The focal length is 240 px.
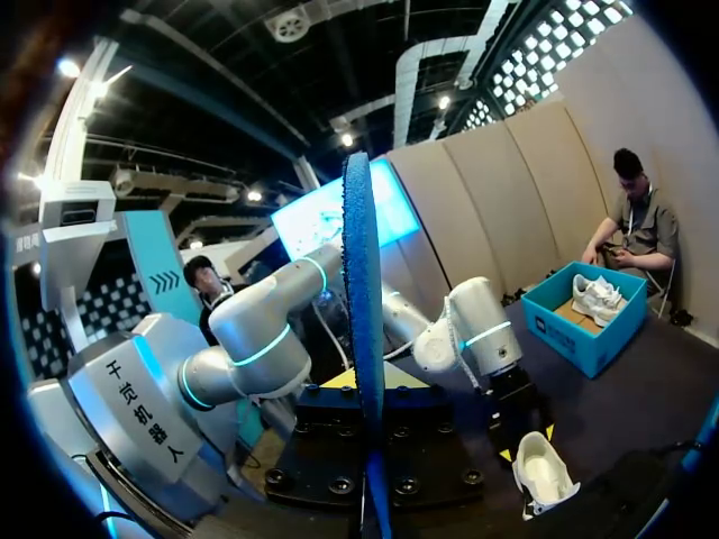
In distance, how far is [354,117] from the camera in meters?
4.572

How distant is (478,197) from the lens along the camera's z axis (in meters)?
2.062

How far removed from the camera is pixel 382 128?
5.532 m

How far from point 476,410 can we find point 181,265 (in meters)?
2.869

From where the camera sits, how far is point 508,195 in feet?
6.662

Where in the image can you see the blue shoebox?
[583,320]

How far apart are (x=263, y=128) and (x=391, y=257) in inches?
166.20

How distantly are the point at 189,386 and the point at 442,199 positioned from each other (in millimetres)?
2102

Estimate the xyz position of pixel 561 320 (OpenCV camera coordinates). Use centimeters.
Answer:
(49.4, 11.9, 48.1)

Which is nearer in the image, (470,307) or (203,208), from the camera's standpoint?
(470,307)

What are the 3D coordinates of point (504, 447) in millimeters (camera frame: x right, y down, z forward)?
(251, 334, 319)

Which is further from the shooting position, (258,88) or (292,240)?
(258,88)

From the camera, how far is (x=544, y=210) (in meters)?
2.019

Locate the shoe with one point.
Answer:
[546, 473]

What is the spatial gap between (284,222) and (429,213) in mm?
1202

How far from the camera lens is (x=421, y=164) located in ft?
6.224

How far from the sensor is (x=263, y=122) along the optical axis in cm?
367.0

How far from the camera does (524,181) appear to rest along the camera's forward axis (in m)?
1.983

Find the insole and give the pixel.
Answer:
(362, 336)

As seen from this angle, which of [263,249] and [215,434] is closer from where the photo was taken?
[215,434]
